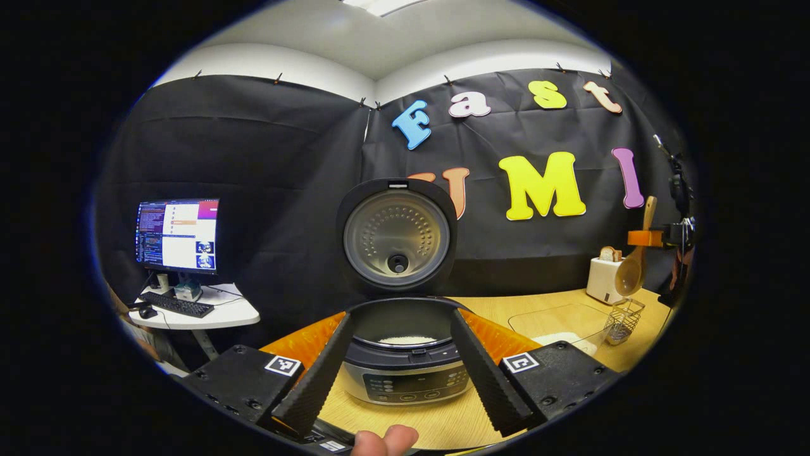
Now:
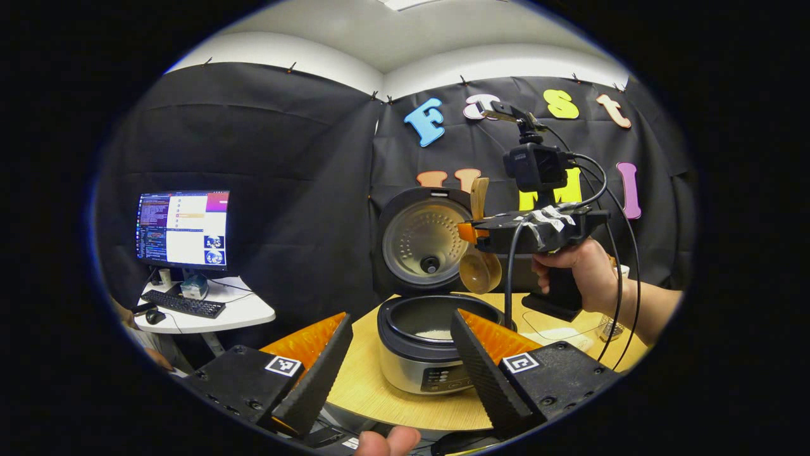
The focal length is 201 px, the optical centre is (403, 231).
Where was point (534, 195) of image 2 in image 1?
[526, 189]
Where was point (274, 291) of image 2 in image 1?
[265, 297]
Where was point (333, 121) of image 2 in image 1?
[321, 130]
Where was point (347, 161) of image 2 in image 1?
[336, 168]
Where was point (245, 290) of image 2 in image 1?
[236, 295]
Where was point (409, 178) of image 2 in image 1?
hidden
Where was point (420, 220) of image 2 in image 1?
[383, 215]
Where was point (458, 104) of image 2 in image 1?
[444, 104]
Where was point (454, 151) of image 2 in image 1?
[441, 151]
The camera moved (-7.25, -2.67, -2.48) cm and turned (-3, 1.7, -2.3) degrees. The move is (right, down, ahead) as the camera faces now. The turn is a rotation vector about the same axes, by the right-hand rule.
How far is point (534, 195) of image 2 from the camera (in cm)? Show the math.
Match in image 1: (526, 189)
Lens distortion: too large to triangulate
Depth by eye ≈ 67.0 cm
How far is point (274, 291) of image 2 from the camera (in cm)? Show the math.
Match in image 1: (265, 297)
Lens distortion: too large to triangulate
Depth by eye ≈ 76.2 cm
